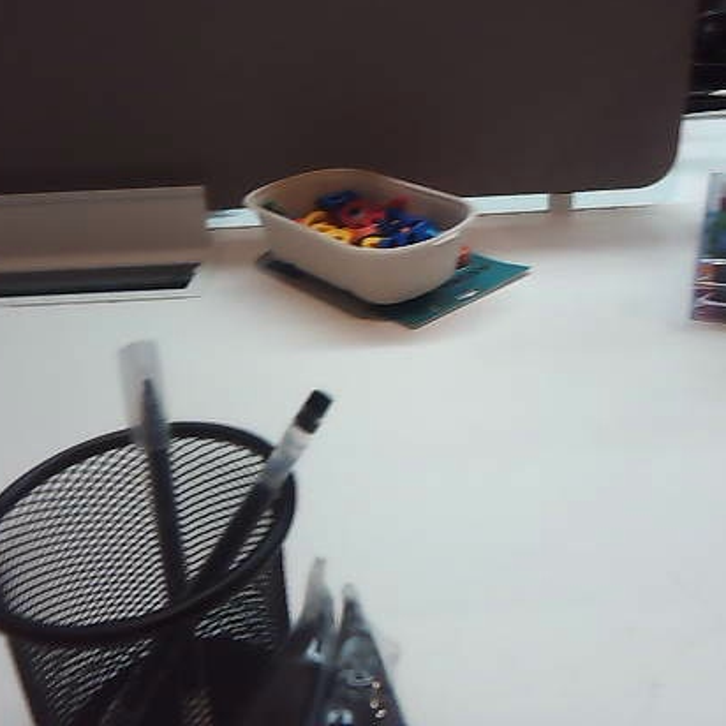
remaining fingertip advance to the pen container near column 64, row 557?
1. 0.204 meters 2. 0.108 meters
2. 0.108 meters

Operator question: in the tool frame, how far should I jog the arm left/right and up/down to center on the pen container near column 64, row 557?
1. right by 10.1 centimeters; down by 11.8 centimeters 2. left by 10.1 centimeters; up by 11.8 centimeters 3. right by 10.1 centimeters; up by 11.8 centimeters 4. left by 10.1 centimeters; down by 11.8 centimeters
4. left by 10.1 centimeters; down by 11.8 centimeters

